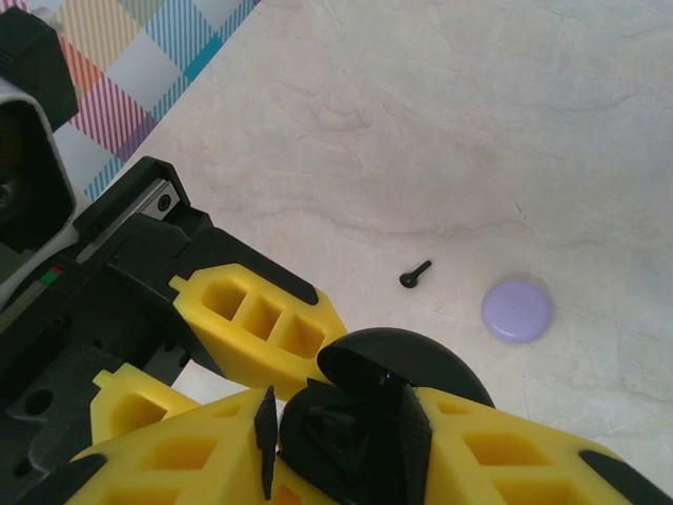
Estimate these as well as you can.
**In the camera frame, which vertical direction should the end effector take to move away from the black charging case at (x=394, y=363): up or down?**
down

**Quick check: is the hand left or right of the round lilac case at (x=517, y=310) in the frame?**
left

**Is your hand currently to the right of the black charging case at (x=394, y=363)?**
Nope

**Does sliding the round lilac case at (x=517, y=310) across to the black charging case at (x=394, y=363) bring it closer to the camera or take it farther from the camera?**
closer

